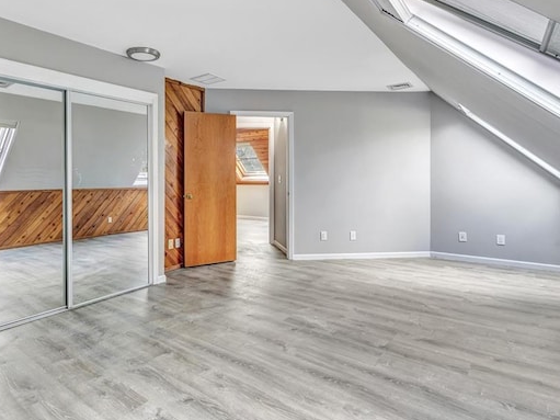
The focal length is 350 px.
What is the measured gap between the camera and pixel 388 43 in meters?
2.99

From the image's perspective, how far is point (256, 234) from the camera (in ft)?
24.6

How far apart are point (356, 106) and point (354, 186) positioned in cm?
111

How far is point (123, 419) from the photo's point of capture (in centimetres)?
154

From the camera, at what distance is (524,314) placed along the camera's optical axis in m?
3.00

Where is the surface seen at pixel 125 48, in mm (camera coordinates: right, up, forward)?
(-1393, 1453, 3027)

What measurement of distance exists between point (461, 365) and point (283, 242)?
3.61m

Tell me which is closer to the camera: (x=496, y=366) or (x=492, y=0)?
(x=492, y=0)

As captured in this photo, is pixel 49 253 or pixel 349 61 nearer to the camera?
pixel 49 253

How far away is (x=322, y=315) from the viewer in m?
2.87

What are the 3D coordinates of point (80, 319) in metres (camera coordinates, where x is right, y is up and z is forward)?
(-1.58, -0.87, 2.67)

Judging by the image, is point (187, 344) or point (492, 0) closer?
point (492, 0)

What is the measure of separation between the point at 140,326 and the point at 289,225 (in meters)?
2.68

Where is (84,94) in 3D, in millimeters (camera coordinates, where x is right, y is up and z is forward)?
(-1726, 1019, 2952)

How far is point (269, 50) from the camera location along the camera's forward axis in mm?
3212

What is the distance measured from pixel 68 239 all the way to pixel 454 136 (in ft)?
15.6

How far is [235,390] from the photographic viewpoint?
179 centimetres

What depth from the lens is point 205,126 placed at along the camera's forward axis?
14.3 feet

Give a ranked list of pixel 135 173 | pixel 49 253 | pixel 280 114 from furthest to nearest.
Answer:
pixel 280 114 > pixel 135 173 > pixel 49 253

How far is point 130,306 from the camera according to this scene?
2969 millimetres

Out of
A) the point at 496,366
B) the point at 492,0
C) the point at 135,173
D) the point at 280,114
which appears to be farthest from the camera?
the point at 280,114

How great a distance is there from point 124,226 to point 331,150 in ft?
9.48

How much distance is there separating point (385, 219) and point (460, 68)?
9.68 ft
